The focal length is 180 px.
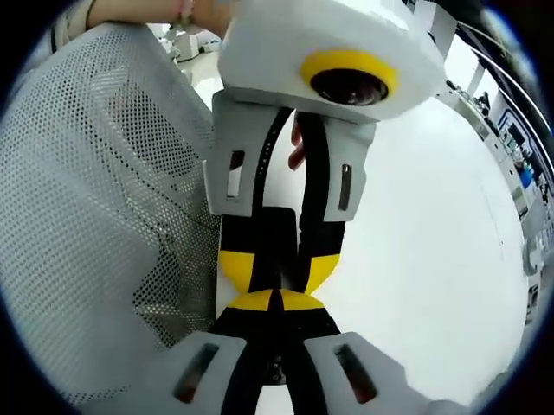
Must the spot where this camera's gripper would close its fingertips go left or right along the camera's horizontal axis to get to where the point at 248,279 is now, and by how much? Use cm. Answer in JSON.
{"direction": "left", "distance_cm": 2.9}

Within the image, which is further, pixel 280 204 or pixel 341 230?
pixel 280 204

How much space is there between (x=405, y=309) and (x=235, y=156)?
0.20 m

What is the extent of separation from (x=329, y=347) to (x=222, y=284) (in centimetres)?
11.2

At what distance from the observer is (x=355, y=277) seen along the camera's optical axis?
147mm

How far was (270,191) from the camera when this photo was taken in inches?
7.29

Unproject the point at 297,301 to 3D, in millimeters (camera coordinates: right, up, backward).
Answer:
(12, -51, -90)

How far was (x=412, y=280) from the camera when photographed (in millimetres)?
142

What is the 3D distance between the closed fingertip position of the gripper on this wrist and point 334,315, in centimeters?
5.3

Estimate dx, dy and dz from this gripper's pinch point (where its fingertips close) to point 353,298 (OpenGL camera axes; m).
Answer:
(0.057, -0.025, -0.009)

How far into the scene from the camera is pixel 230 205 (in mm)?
94

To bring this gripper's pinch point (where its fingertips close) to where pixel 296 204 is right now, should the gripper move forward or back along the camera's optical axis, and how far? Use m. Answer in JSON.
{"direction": "forward", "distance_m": 0.052}

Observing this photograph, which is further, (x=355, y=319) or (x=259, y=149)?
(x=355, y=319)

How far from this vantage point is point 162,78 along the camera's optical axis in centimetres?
11.2

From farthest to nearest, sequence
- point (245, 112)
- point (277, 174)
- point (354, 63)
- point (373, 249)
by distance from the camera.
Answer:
point (277, 174), point (373, 249), point (245, 112), point (354, 63)

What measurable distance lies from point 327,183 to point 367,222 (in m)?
0.11

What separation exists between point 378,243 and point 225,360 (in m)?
0.17

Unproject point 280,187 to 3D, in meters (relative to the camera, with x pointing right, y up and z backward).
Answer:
(0.005, 0.022, -0.188)

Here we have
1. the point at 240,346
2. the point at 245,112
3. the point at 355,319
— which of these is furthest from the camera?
the point at 355,319

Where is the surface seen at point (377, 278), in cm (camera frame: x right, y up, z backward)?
(9.7, -6.8, -14.5)

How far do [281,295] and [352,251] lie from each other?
9.2cm

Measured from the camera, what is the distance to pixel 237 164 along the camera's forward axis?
96 mm

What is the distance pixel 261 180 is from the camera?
94 mm

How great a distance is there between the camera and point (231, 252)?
104mm

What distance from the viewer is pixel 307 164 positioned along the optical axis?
10.5 centimetres

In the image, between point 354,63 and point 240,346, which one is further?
point 240,346

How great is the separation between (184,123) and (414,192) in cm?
29.3
